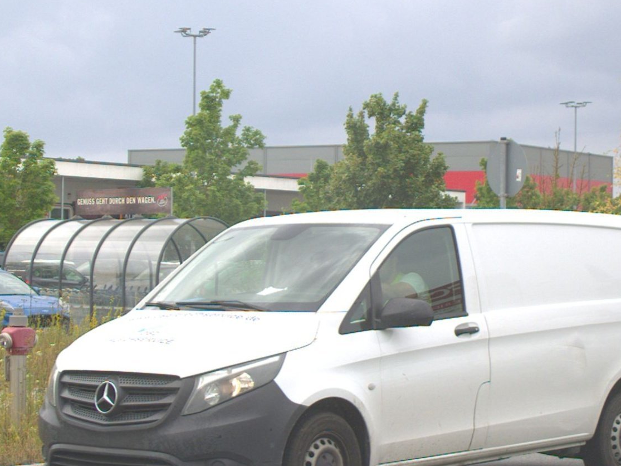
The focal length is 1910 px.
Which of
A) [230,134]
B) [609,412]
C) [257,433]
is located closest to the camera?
[257,433]

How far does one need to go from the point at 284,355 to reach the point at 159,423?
88 centimetres

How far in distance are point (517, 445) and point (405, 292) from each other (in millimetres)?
1358

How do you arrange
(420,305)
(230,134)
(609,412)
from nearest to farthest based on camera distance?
(420,305) < (609,412) < (230,134)

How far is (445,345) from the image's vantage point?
11634mm

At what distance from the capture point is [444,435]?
38.0ft

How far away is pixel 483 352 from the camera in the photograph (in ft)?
38.9

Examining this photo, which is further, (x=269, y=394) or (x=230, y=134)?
(x=230, y=134)

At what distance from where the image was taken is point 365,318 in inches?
450

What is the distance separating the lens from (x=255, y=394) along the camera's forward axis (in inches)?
429

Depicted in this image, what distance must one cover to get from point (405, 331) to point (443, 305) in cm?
37

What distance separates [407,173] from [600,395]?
22453mm

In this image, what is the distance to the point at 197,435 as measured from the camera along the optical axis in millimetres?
11184

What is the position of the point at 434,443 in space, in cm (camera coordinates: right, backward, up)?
(75, -1153, -126)

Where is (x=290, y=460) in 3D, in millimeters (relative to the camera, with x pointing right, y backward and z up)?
(-114, -10840, -1286)

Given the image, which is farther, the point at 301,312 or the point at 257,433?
the point at 301,312

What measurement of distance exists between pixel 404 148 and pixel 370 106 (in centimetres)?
144

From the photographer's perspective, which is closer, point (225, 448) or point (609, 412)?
point (225, 448)

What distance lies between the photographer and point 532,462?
486 inches

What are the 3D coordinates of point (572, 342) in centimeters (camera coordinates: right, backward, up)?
(172, -1258, -71)

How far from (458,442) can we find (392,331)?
2.87 ft

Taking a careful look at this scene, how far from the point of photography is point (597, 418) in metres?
12.8

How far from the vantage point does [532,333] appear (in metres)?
12.2
